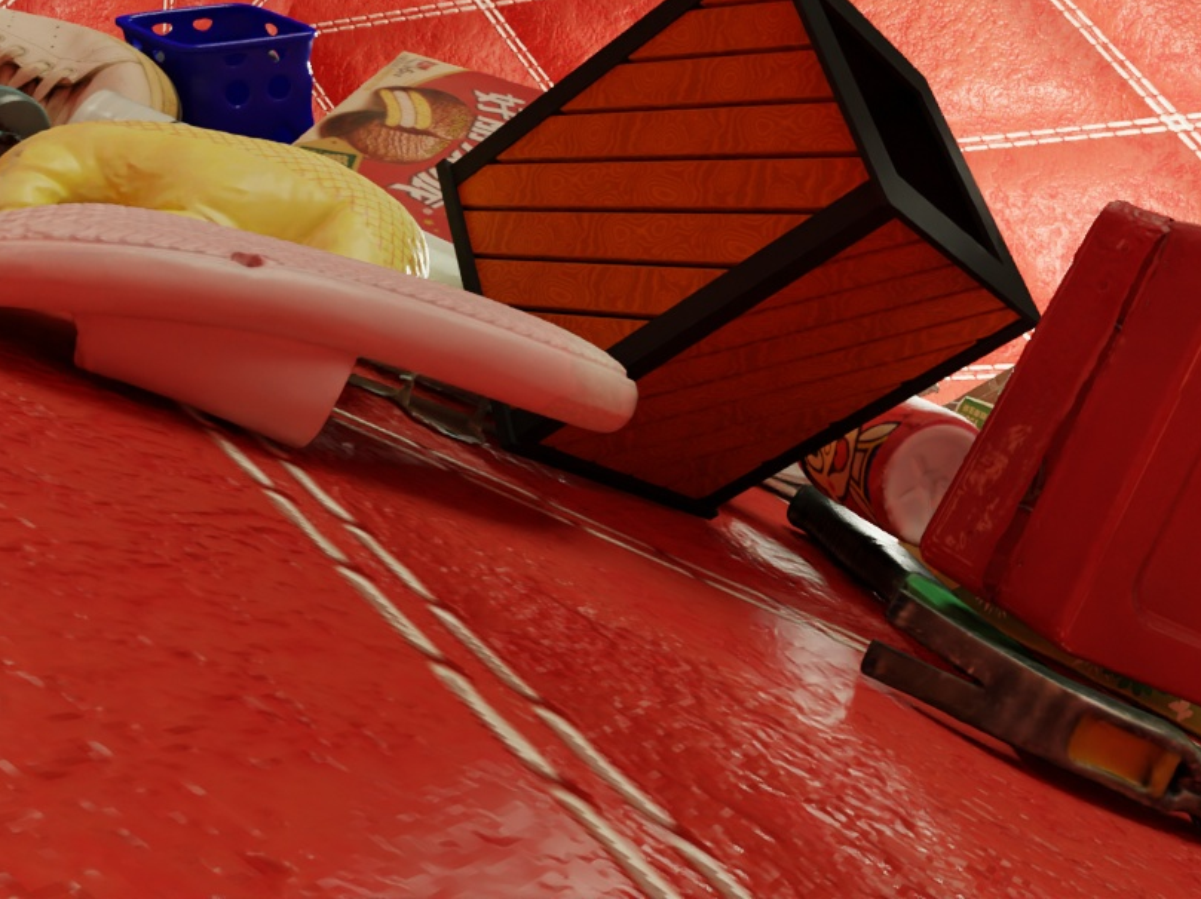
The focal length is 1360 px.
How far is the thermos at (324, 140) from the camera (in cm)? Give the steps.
Edges: (76, 118), (472, 118)
Actual span across the line of sight ≈ 18.2 cm
Apparent span = 472 - 76 = 396 px
Depth = focal length × actual span / apparent span = 1360 × 18.2 / 396 = 62.5 cm
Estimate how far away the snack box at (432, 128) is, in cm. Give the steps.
Edges: (523, 85), (429, 232)
Actual span across the line of sight ≈ 9.9 cm
Apparent span = √((523 - 429)² + (232 - 85)²) = 174 px
Depth = focal length × actual span / apparent span = 1360 × 9.9 / 174 = 77.4 cm
